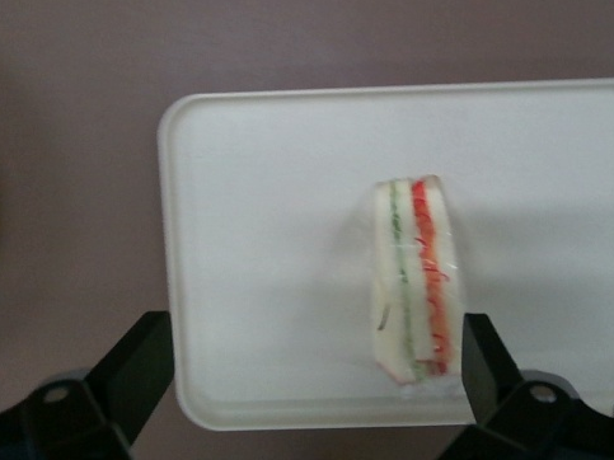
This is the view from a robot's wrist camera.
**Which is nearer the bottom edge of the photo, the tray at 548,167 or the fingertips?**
the fingertips

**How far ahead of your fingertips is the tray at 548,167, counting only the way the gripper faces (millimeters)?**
219

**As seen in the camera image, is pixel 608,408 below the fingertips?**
yes

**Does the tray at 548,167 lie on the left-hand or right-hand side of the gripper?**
right

